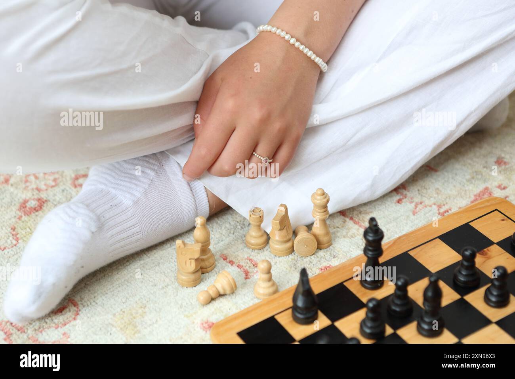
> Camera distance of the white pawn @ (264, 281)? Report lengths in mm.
692 mm
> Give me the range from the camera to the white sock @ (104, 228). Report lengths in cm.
72.0 cm
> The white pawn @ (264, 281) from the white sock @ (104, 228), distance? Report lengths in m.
0.144 m
